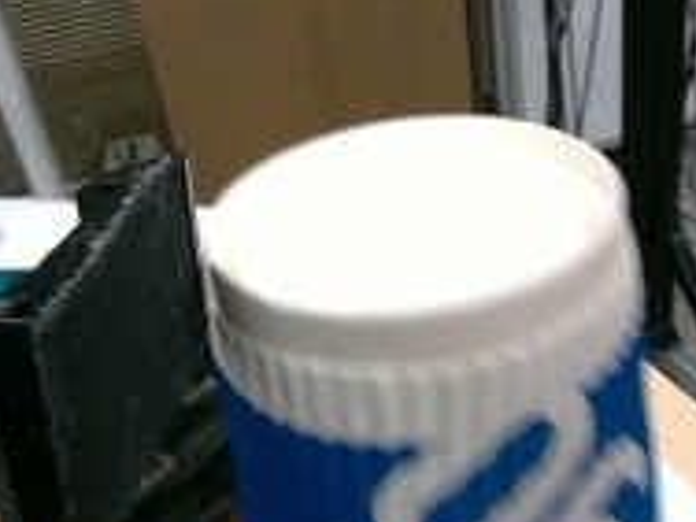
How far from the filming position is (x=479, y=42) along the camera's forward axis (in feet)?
6.536

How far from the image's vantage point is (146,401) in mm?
88

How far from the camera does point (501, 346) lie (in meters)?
0.082

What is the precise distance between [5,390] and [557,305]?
0.053 m

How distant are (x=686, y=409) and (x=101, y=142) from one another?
2.075 meters

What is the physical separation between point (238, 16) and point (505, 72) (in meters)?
0.664

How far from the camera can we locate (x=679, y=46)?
1.233 metres

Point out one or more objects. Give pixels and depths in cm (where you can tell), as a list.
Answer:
- cardboard sheet (305, 9): 176.2 cm
- blue cup (453, 486)

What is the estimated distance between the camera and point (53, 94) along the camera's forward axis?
2277mm

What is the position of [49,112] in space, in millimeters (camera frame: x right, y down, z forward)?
(-815, -411, 2298)

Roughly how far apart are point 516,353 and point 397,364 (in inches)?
0.48

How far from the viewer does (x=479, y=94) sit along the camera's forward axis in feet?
6.733

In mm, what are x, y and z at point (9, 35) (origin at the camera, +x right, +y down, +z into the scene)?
(-808, -545, 2004)

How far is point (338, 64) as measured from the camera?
1.830 m

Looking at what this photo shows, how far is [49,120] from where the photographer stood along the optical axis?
2.304m
